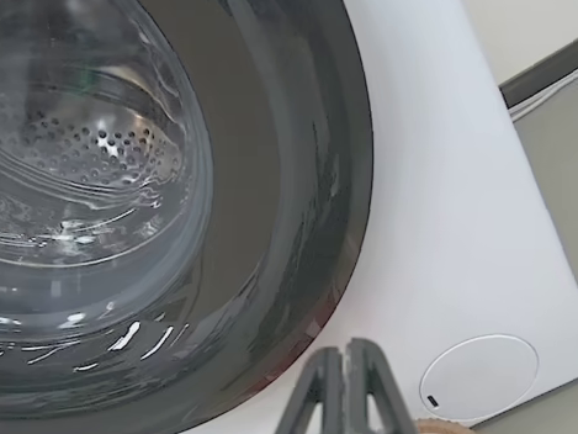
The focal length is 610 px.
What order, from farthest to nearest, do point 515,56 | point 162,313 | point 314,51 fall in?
point 515,56 → point 162,313 → point 314,51

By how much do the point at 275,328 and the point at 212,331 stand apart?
49 millimetres

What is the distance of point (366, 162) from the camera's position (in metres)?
0.372

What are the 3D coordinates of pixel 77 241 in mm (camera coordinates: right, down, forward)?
(-167, 20, 497)

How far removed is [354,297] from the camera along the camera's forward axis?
47.8 cm

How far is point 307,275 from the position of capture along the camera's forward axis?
1.402 feet

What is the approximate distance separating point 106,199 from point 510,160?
304 mm

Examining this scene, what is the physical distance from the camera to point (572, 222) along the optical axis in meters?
0.709

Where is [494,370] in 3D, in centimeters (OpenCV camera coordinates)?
(18.7, 13.8, 52.5)

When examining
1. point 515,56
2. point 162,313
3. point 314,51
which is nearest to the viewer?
point 314,51

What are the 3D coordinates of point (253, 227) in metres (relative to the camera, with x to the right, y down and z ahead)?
(-0.024, 0.008, 0.419)

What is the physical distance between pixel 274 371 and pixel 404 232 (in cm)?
15.2

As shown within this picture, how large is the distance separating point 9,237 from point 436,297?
34.3cm

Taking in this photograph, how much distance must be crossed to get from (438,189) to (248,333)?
177 mm

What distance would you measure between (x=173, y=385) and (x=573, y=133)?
651mm

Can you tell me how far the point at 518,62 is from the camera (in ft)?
3.120

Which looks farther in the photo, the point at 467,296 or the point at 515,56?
the point at 515,56

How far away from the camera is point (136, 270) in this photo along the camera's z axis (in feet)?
1.585

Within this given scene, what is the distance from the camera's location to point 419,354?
0.511 metres

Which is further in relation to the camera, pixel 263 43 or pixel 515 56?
pixel 515 56

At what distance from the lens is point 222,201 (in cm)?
41.5

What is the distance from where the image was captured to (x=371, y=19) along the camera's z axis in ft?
1.218
